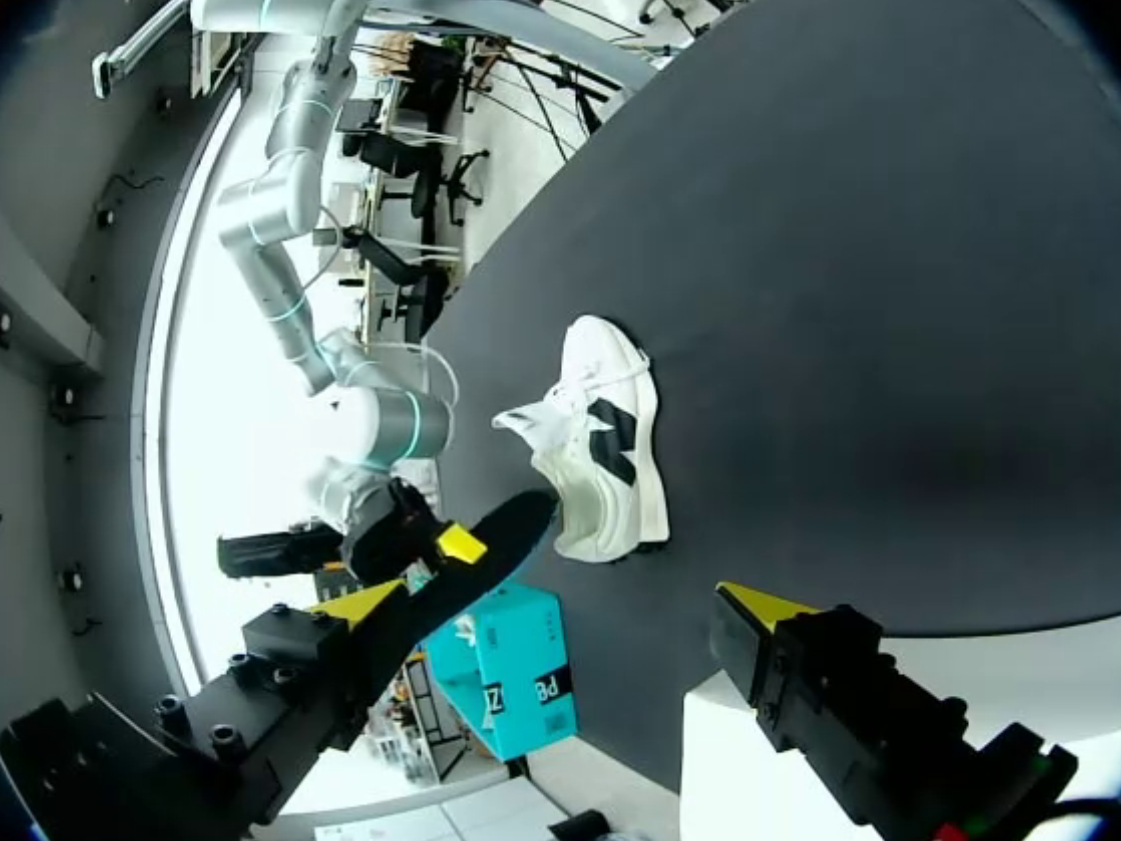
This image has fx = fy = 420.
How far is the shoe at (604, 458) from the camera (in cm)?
48.2
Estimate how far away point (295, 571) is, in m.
2.002
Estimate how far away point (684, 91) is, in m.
0.380
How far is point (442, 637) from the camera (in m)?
0.915
